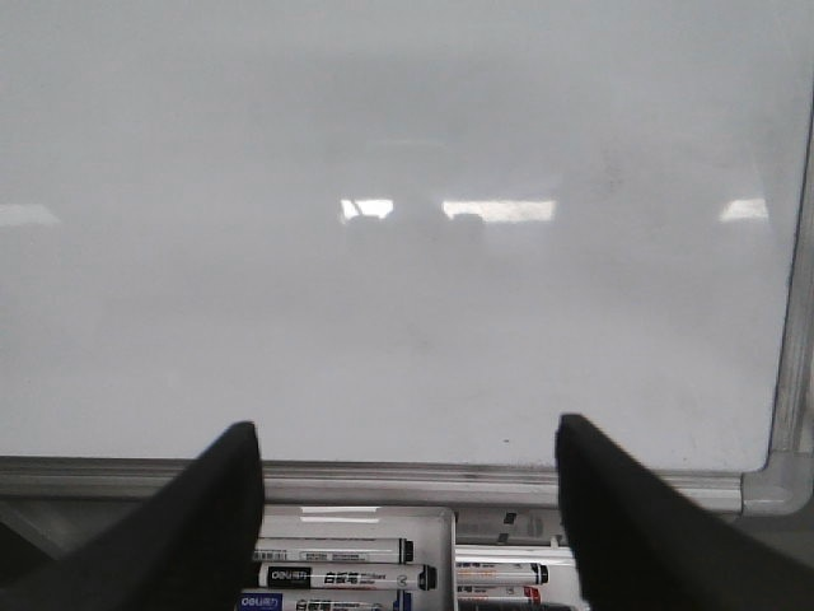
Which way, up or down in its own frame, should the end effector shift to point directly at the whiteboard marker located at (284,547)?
down
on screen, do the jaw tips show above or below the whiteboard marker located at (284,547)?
above
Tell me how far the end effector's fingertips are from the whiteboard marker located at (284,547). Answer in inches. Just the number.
13.3
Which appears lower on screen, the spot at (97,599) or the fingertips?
the spot at (97,599)
